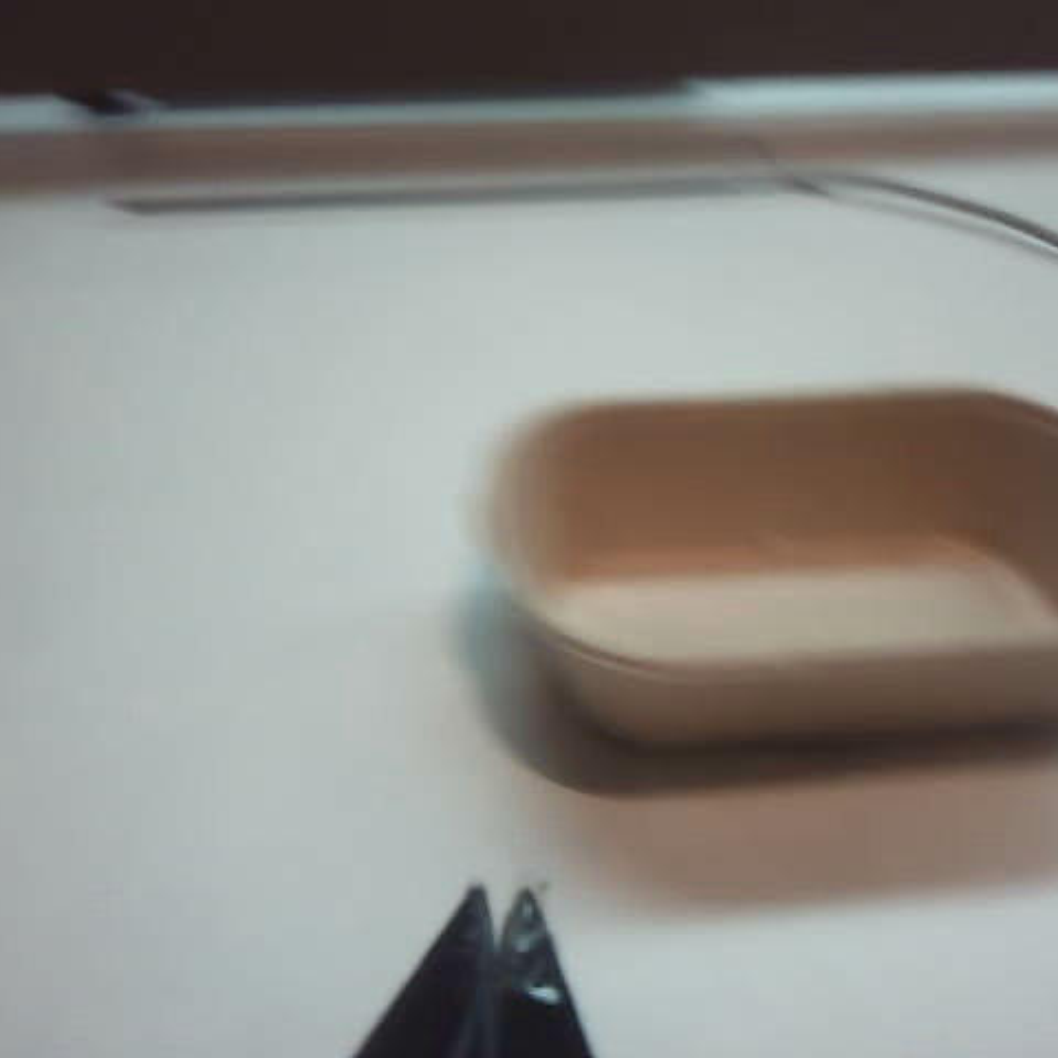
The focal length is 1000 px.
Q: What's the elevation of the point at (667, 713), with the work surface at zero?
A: about 2.5 cm
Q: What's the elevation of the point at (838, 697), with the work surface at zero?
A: about 2.8 cm
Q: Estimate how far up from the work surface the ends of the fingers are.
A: about 12.0 cm
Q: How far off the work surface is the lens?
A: about 21.0 cm
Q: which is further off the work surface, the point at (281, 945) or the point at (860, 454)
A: the point at (860, 454)
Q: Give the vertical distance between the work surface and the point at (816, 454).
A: about 3.3 cm
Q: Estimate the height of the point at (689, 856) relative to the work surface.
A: about 0.0 cm
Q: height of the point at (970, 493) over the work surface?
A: about 2.1 cm
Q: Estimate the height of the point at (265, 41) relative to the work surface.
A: about 4.8 cm
